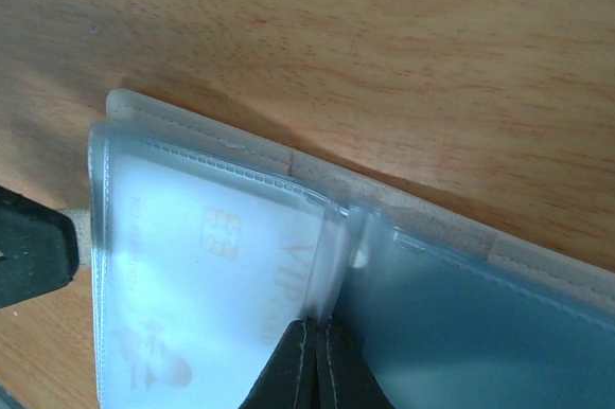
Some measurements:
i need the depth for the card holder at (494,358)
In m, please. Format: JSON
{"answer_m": 0.074}
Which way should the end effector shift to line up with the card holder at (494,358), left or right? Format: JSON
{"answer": "right"}
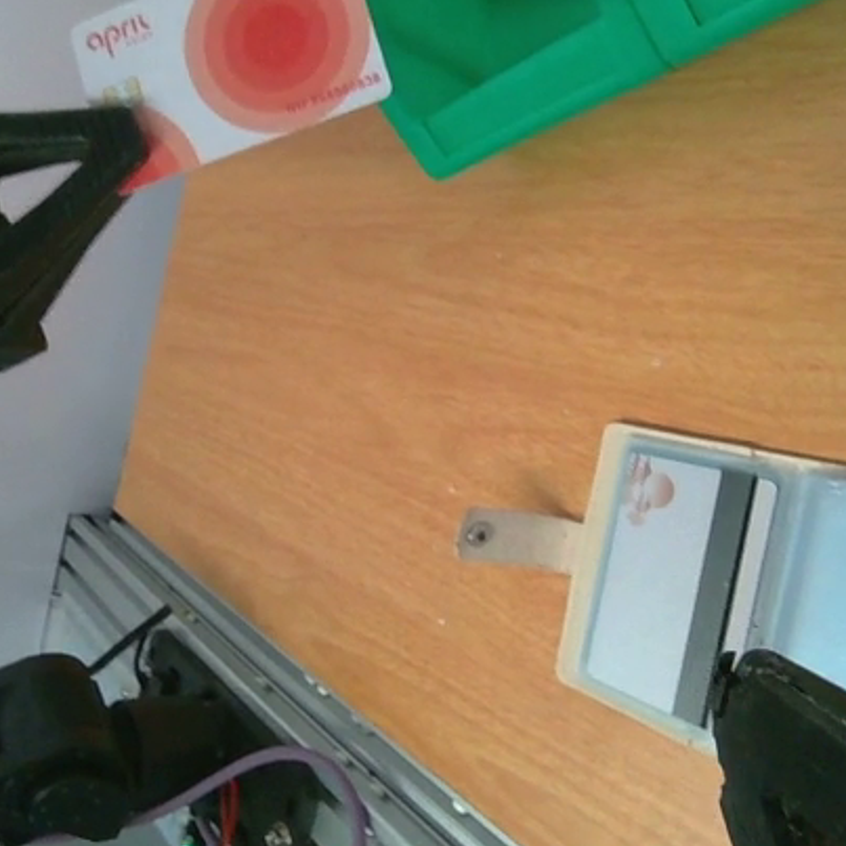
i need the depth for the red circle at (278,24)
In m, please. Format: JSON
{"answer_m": 0.233}
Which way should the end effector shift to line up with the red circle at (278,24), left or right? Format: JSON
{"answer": "left"}
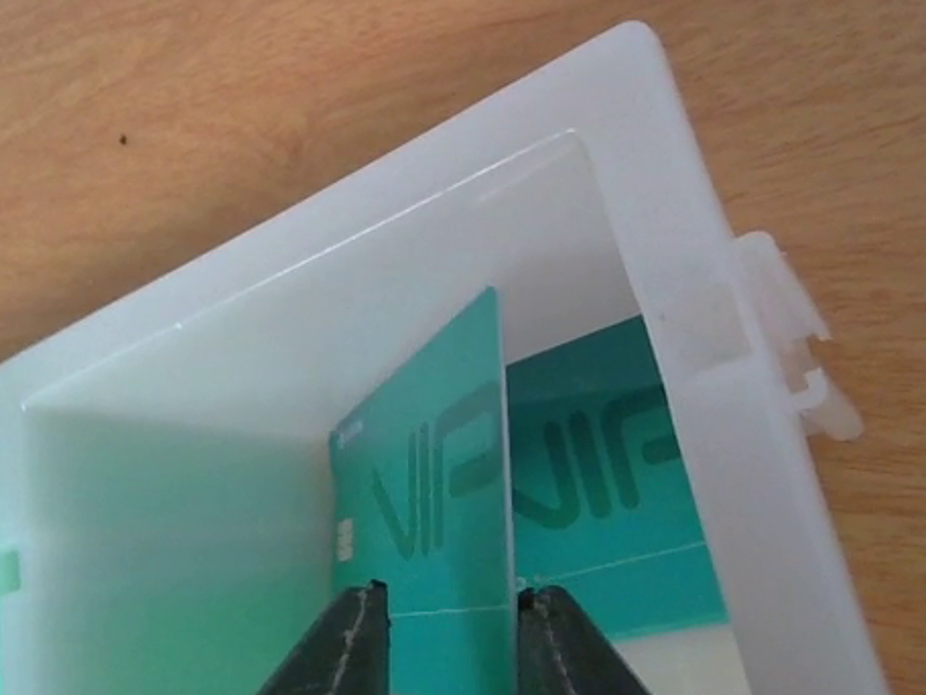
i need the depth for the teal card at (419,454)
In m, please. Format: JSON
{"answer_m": 0.129}
